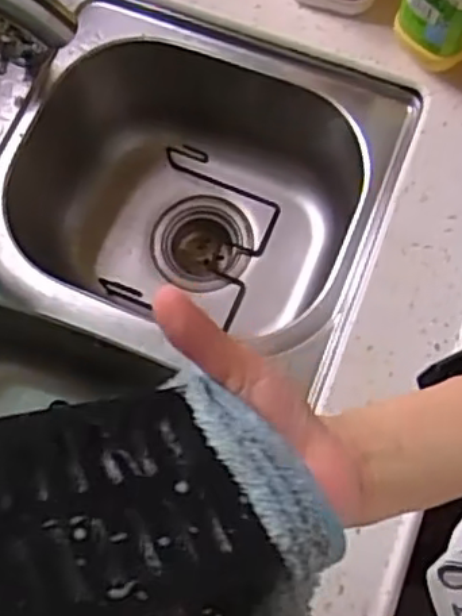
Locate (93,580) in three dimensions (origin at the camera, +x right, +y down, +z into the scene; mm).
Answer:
(-45, 89, 275)

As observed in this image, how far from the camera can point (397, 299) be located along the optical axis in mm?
632

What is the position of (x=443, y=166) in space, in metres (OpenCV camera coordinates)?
(0.182, -0.121, 0.657)

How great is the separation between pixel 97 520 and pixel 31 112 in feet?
1.71

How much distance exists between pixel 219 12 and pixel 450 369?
1.370ft

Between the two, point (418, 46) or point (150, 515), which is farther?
point (418, 46)

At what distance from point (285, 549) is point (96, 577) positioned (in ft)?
0.24

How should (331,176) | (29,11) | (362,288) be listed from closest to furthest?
(29,11) < (362,288) < (331,176)

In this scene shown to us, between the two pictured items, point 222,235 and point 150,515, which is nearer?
point 150,515

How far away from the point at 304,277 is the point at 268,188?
0.10 m

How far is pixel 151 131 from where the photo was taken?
827 mm

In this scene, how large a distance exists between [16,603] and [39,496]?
39 mm

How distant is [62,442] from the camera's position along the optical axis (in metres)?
0.32

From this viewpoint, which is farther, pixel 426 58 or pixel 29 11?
pixel 426 58

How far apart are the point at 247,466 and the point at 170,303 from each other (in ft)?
0.24

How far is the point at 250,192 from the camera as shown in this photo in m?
0.85

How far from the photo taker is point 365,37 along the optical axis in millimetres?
696

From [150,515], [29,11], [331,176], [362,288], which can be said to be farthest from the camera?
[331,176]

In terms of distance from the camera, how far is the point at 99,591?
27.3cm

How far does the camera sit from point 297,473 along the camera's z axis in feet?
1.06

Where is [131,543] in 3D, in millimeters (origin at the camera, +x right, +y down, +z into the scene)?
(-34, 82, 289)

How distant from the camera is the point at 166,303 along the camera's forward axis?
1.086ft

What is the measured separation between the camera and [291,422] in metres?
0.35
